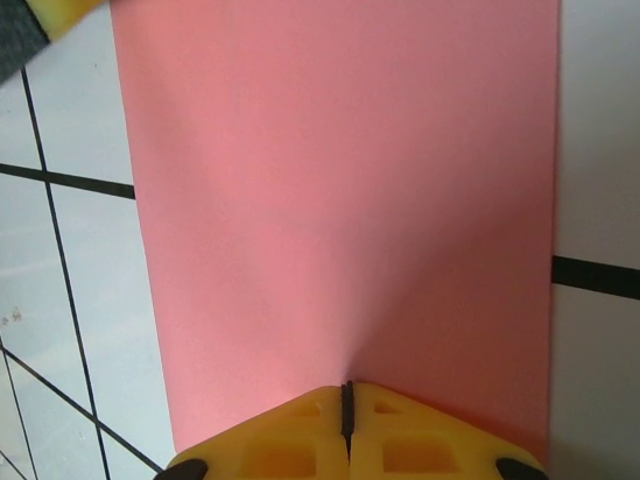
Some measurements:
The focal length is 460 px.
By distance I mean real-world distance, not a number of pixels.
distance from the point at <586, 465> to the point at <49, 60>? Roughly is fine.

~17 cm

distance from the point at <378, 408> to the point at <77, 320>? Roughly is fine.

~14 cm

distance from the point at <455, 262> to the point at <353, 239>? Roughly is fine.

~2 cm

Please report the distance between the lens and the point at <378, 408>. Roughly is fine.

~8 cm

